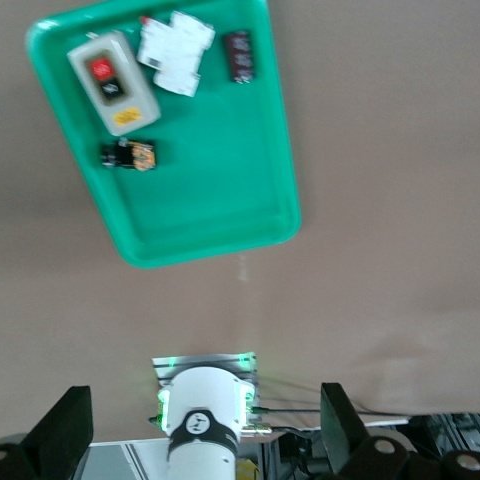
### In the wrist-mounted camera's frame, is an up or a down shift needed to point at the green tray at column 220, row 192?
Up in the wrist-cam view.

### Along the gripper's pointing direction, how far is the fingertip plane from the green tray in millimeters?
I'd say 386 mm.

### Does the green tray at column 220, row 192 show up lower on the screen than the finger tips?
No.

